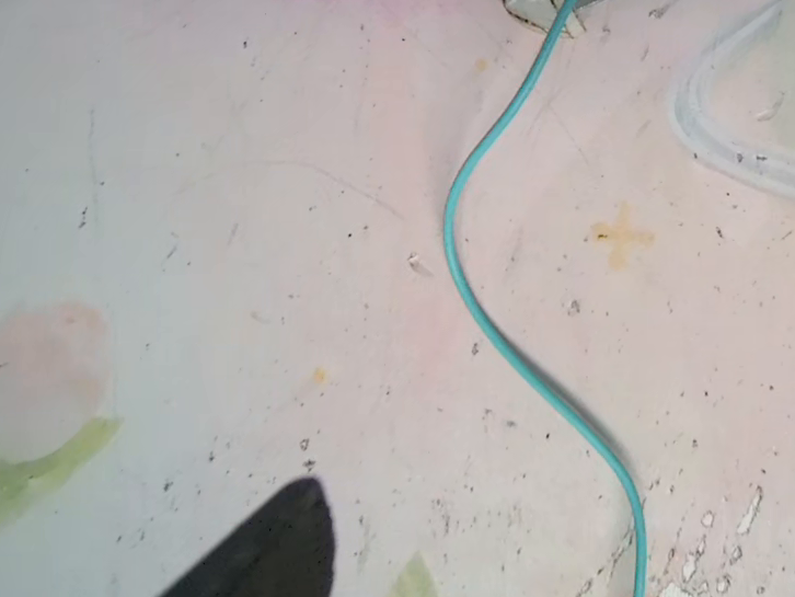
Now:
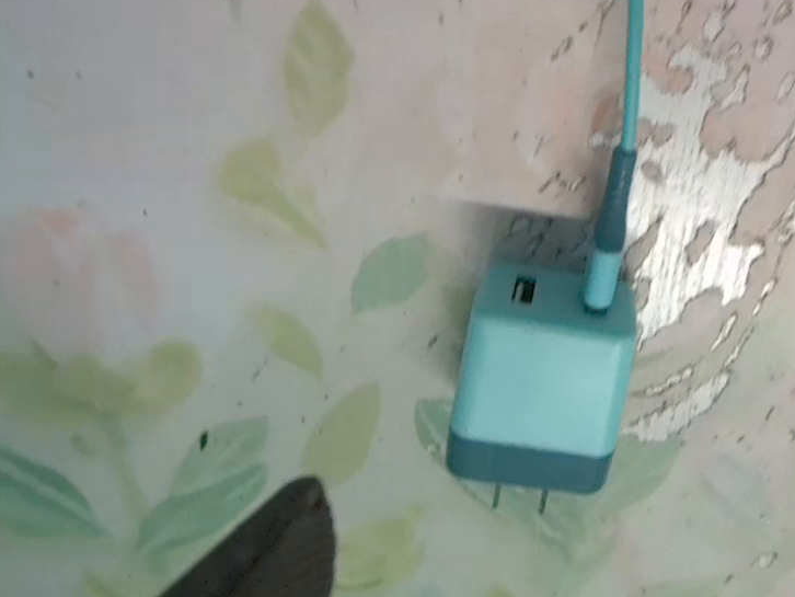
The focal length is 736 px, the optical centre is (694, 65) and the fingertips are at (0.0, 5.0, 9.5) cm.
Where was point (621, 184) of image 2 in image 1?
out of view
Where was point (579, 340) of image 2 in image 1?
out of view
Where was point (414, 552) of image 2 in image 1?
out of view
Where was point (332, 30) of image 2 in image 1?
[425, 579]
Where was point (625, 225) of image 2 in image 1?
out of view
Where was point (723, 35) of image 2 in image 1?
[695, 575]
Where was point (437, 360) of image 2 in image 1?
out of view
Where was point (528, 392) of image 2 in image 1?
out of view
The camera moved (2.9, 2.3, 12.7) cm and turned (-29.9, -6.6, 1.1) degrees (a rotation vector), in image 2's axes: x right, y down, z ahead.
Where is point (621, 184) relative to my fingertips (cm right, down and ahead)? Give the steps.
Match in image 1: out of view, so can't triangulate
Depth: about 17.4 cm
Right of the camera: about -1.7 cm
Down from the camera: about 2.6 cm
Offset = (right, down, depth) - fingertips = (-1.7, 2.6, 17.4) - (0.0, 5.0, 9.5) = (-1.7, -2.4, 7.9) cm
Is that point where the fingertips would close? no
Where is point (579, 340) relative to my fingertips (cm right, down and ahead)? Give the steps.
Match in image 1: out of view, so can't triangulate
Depth: about 17.0 cm
Right of the camera: about -2.6 cm
Down from the camera: about 5.9 cm
Offset = (right, down, depth) - fingertips = (-2.6, 5.9, 17.0) - (0.0, 5.0, 9.5) = (-2.6, 0.9, 7.5) cm
Is that point where the fingertips would close? no
